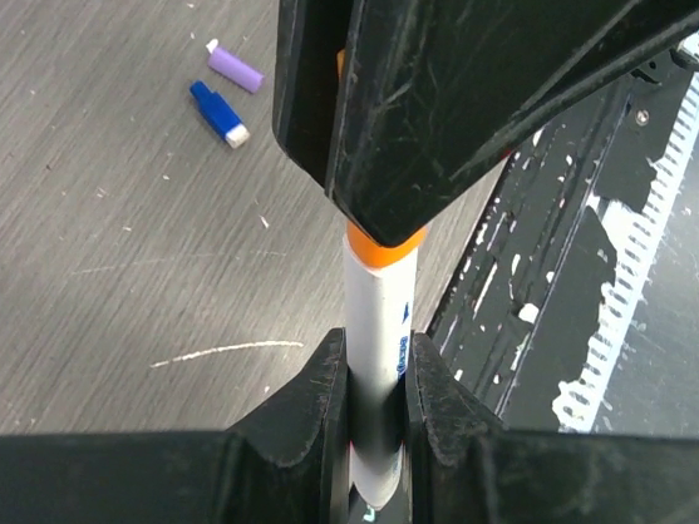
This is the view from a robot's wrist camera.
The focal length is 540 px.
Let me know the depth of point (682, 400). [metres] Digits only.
0.361
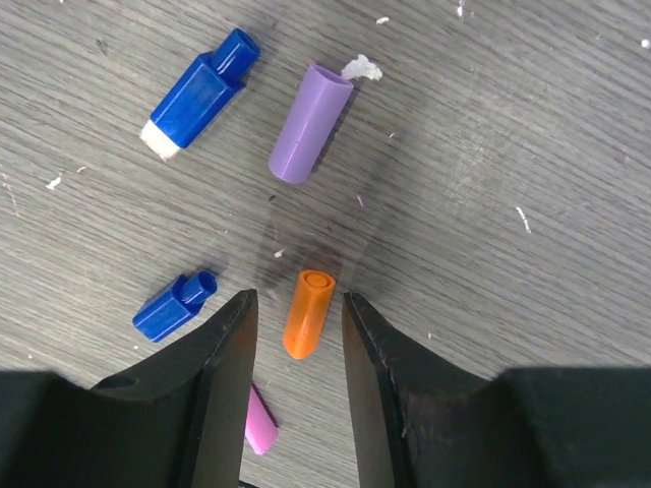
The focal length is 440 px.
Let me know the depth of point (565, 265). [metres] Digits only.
0.139
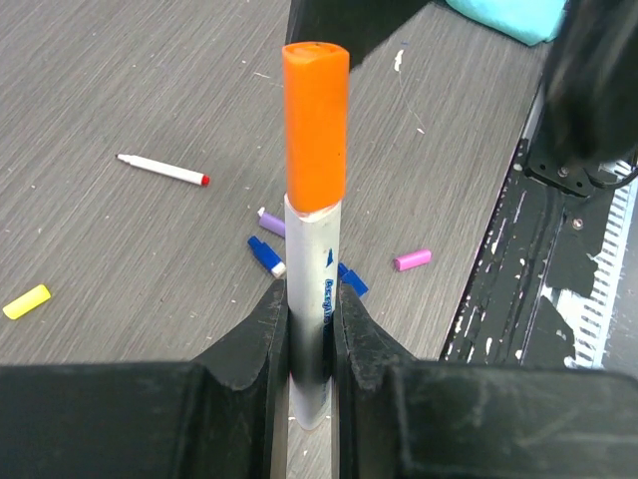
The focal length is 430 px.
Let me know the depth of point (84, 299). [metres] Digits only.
0.337
